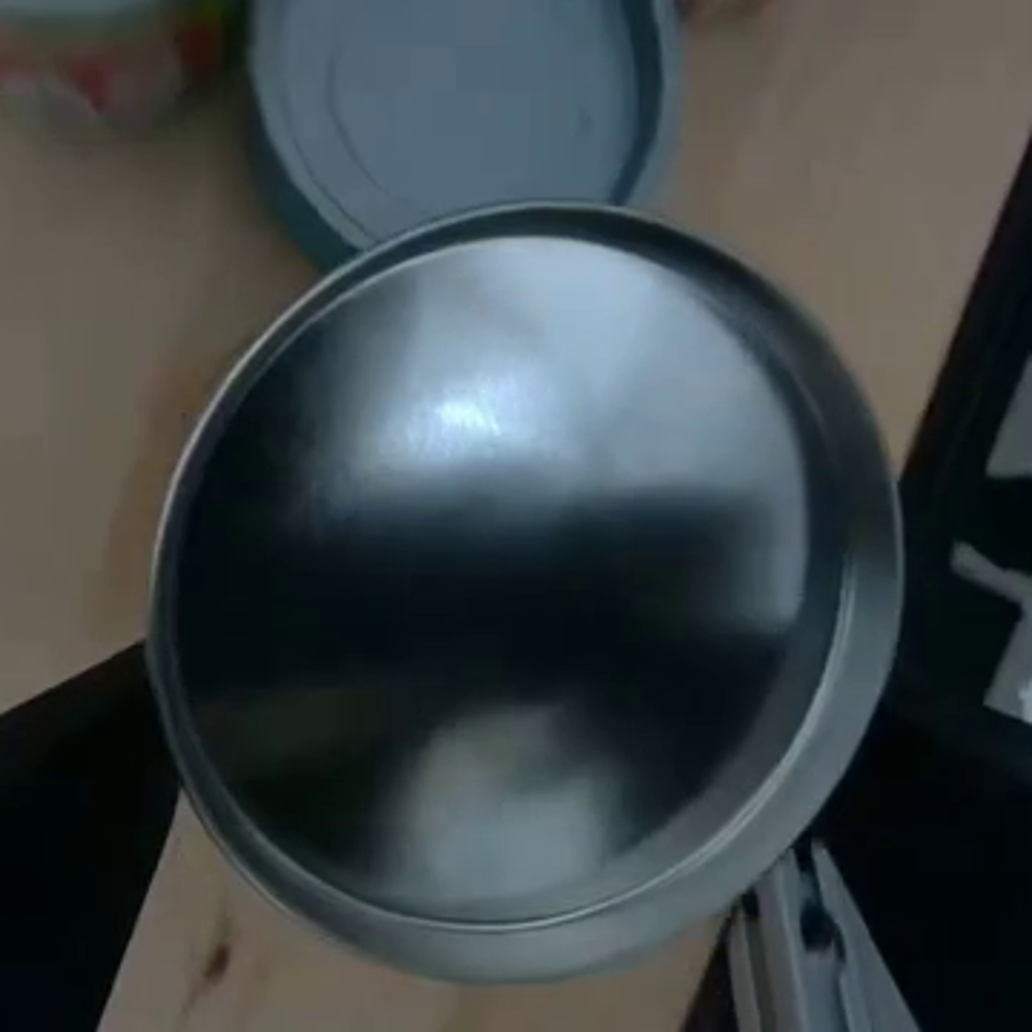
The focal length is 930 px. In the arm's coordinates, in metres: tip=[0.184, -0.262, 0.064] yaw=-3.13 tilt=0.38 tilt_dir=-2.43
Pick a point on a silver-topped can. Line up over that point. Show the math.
Silver-topped can: pixel (526, 574)
Spot straight below the gripper: (502, 686)
Gap right in the picture ~ -0.008 m, ignoring height (the point only appears right of the landing spot because of the viewpoint)
Gap up in the picture ~ 0.017 m
Picture right, in the arm's axes = (cos(yaw), sin(yaw)) = (cos(-3.13), sin(-3.13)) = (-1.000, -0.012)
Picture up, in the arm's axes = (-sin(yaw), cos(yaw)) = (0.012, -1.000)
Move = gap right * picture right + gap up * picture up = -0.008 * (-1.000, -0.012) + 0.017 * (0.012, -1.000) = (0.008, -0.017) m
Goal = tip + move = (0.184, -0.262) + (0.008, -0.017) = (0.192, -0.279) m
Distance to move = sqrt(0.008**2 + (-0.017)**2) = 0.019 m
Lined up before moving (within 0.02 m)? 0.019 < 0.02, so yes
